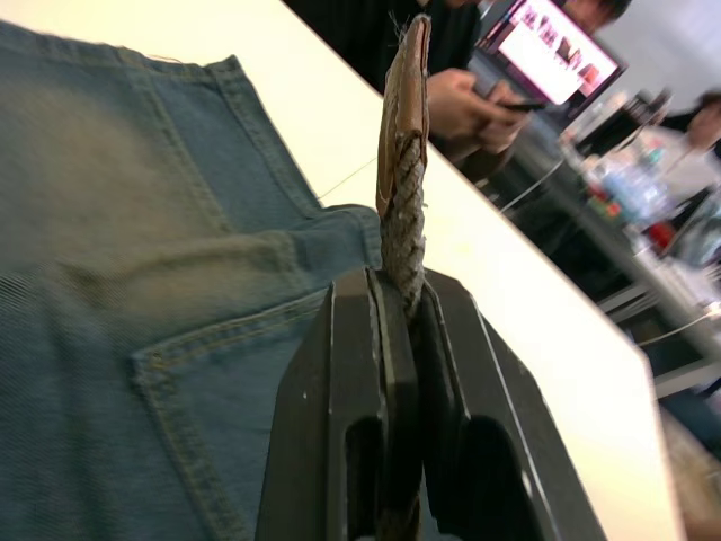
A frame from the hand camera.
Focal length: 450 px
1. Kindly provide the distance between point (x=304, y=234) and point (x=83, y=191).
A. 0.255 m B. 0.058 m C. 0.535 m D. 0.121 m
D
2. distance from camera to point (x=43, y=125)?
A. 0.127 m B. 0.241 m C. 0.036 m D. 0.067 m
B
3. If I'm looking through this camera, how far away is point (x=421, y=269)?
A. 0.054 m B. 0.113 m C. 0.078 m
C
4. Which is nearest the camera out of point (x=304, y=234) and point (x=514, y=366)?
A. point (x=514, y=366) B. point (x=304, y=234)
A
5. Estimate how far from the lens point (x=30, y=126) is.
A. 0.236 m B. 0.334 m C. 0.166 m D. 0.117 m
A
